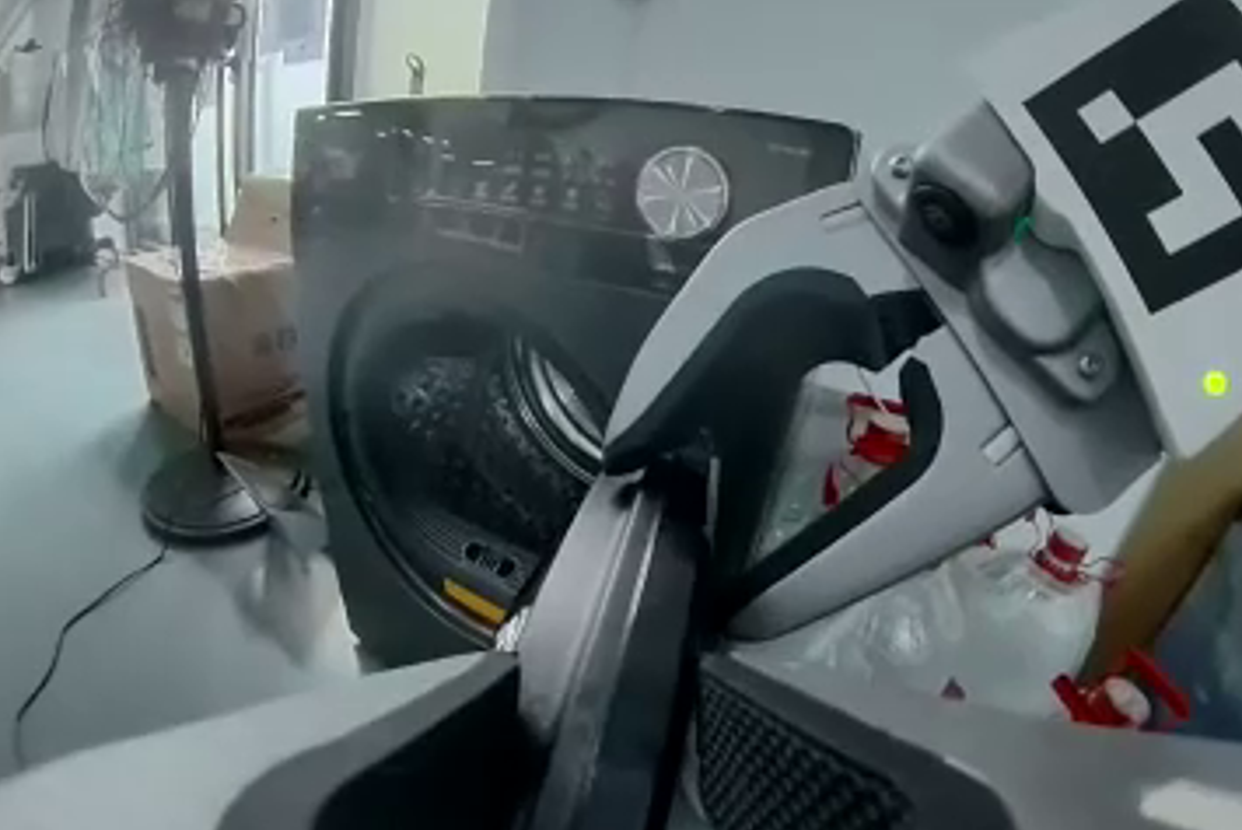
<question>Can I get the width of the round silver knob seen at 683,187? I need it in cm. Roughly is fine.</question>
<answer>6 cm</answer>
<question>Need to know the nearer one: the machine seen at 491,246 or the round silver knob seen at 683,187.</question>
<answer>The round silver knob</answer>
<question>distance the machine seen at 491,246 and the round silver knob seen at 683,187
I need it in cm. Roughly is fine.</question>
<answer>17 cm</answer>
